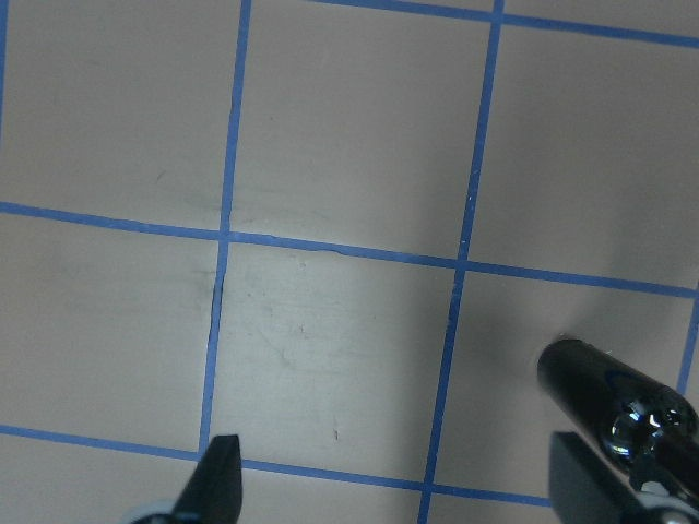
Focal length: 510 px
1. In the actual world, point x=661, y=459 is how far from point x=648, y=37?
38.2 centimeters
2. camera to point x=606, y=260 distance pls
50.4 centimeters
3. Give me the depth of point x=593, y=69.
48.4 centimeters
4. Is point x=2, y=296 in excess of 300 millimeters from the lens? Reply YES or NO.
YES
